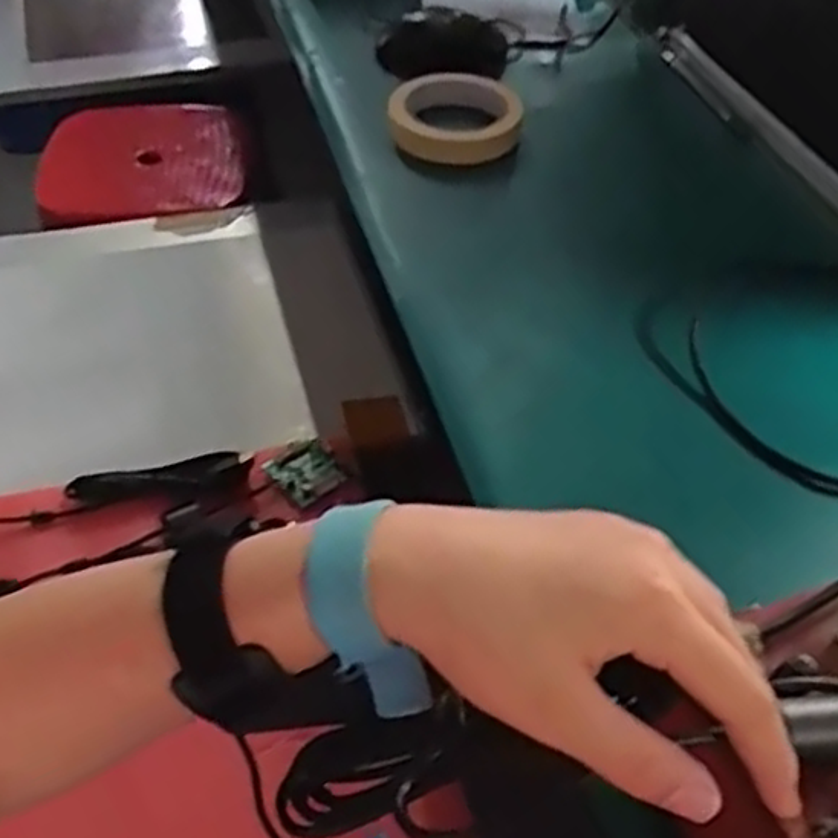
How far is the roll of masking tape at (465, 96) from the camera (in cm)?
74.7
